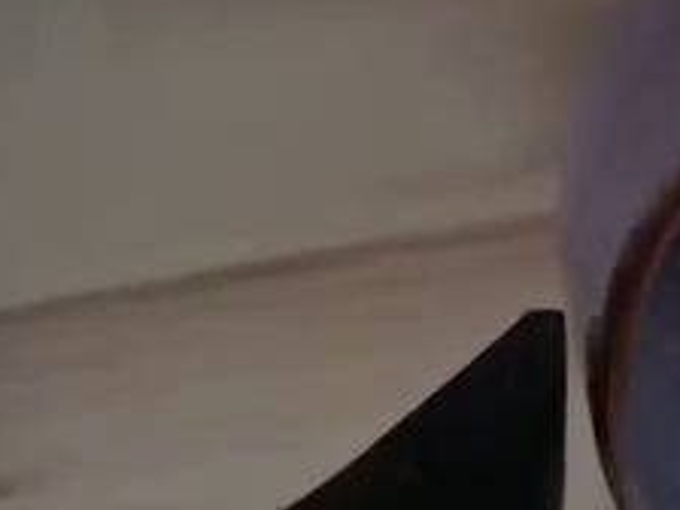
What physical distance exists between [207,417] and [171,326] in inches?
0.95

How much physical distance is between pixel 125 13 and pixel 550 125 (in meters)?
0.082

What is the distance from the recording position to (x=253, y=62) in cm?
19.3

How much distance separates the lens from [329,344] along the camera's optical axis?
0.220 metres

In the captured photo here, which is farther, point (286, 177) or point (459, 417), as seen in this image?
point (286, 177)

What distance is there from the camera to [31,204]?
0.213m

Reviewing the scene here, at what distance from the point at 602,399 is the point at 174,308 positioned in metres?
0.138

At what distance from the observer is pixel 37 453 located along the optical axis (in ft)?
0.793

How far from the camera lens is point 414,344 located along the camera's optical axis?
0.218 meters

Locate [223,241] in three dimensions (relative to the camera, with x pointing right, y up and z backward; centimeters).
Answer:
(-2.2, 0.3, -21.2)

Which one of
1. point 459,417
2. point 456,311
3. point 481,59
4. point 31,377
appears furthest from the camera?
point 31,377

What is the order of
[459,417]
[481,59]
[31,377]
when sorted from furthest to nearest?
[31,377] > [481,59] > [459,417]

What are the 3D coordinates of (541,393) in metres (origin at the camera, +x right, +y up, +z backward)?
(0.017, -0.012, -0.083)

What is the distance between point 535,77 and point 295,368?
84 mm

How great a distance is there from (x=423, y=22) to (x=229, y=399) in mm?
96

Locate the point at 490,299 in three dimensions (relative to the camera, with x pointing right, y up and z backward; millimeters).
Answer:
(32, -10, -210)

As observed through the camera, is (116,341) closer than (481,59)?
No

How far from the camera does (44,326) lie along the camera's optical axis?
0.226 meters

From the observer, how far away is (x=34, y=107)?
203mm

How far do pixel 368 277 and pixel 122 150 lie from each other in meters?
0.054

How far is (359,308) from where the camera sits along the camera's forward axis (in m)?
0.215

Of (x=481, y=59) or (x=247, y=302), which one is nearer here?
(x=481, y=59)

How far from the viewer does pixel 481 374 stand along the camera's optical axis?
0.284 ft
